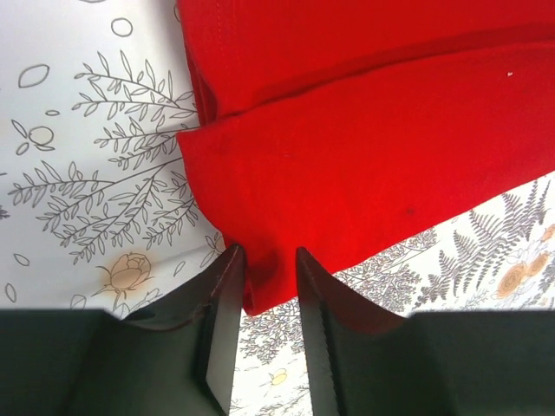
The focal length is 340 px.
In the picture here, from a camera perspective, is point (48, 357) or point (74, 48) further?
point (74, 48)

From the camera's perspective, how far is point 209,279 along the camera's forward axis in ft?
0.33

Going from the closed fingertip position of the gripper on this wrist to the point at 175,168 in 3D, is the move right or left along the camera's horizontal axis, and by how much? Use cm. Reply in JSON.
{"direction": "left", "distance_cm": 3.7}

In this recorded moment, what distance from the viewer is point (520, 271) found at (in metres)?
0.33

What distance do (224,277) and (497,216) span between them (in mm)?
254

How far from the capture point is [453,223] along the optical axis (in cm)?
24.2

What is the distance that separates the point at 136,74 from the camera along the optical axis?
118 mm

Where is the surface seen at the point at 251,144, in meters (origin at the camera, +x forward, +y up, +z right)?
(0.142, 0.028, -0.008)

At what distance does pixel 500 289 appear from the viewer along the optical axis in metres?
0.33

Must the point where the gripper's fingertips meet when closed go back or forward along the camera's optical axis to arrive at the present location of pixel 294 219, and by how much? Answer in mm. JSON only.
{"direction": "forward", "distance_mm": 20}

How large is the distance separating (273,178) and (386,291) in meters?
0.14

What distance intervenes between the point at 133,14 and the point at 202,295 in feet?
0.31

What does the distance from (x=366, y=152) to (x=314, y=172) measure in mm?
31

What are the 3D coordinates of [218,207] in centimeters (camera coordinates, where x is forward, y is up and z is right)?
(14.5, 0.2, -2.2)

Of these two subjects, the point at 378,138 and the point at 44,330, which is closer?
the point at 44,330

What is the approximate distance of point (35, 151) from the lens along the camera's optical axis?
114mm

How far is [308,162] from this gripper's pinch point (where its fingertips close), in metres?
0.05

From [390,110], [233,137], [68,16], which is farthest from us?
[390,110]

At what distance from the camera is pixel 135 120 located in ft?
0.41

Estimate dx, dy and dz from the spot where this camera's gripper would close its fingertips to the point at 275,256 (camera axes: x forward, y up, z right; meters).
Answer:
(0.020, -0.005, 0.004)

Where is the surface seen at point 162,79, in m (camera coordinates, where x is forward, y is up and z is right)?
(0.122, 0.048, -0.039)

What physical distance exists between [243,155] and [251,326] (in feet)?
0.34

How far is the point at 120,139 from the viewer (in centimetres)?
12.5

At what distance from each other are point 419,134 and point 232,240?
0.12 m

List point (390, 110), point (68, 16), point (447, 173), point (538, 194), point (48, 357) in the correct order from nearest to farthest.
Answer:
1. point (48, 357)
2. point (68, 16)
3. point (390, 110)
4. point (447, 173)
5. point (538, 194)

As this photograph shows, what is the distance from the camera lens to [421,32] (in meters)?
0.16
